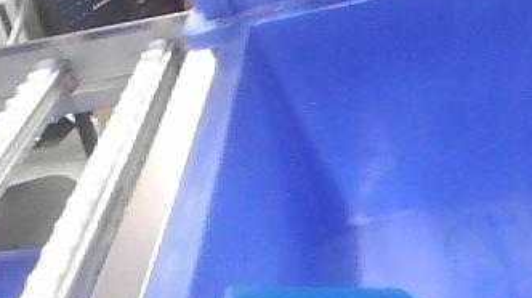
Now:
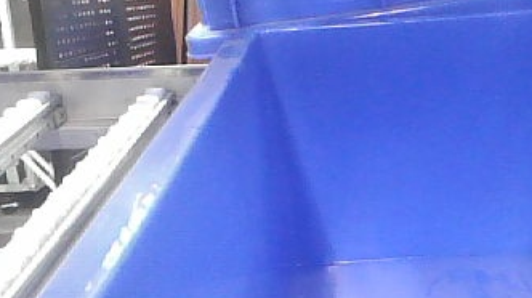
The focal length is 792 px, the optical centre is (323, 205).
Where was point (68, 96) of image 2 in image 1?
[74, 60]
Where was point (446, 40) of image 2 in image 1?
[434, 6]
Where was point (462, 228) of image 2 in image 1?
[472, 176]
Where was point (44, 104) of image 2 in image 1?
[54, 73]
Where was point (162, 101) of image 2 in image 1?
[166, 54]
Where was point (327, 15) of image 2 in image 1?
out of view
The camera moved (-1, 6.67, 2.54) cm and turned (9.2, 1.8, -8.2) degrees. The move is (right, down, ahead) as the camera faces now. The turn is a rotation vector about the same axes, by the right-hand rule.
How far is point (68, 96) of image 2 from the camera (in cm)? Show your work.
Match in image 1: (74, 60)
Lens distortion: small
Corrected for the turn = (74, 60) rotated by (-9.2, -1.8, 8.2) degrees = (66, 152)
Parallax in y = 152 - 96 = 56 px
Pixels from centre = 152 - 205 = -53 px
Depth = (focal length · move down - pixels from centre · move ahead) / parallax = (792 · 6.67 - (-53) · 2.54) / 56 = (5282.64 - (-134.62)) / 56 = 5417.26 / 56 = 96.7 cm
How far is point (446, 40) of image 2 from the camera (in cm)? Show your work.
Match in image 1: (434, 6)
Lens distortion: small
Corrected for the turn = (434, 6) rotated by (-9.2, -1.8, 8.2) degrees = (424, 153)
Parallax in y = 153 - 40 = 113 px
Pixels from centre = 153 - 205 = -52 px
Depth = (focal length · move down - pixels from centre · move ahead) / parallax = (792 · 6.67 - (-52) · 2.54) / 113 = (5282.64 - (-132.08)) / 113 = 5414.72 / 113 = 47.9 cm
